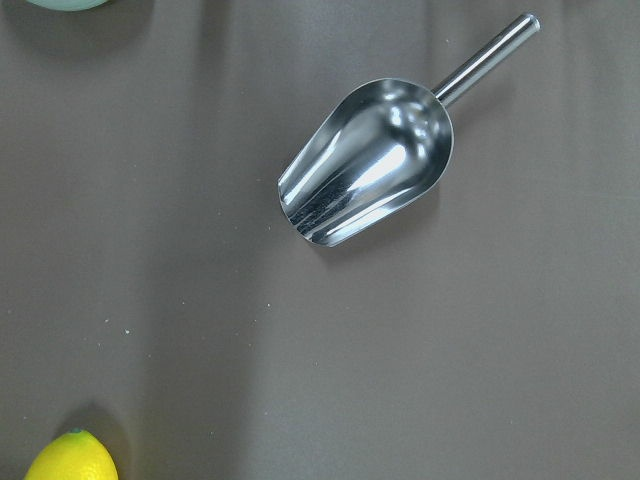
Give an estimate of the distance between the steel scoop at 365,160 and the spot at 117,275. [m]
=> About 0.223 m apart.
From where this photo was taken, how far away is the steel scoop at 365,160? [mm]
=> Roughly 362 mm from the viewpoint.
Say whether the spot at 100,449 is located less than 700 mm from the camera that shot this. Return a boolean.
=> true
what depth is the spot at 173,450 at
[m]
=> Estimated at 0.369 m.
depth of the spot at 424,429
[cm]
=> Somewhere near 36.9 cm.
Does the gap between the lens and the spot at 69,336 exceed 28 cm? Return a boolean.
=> true
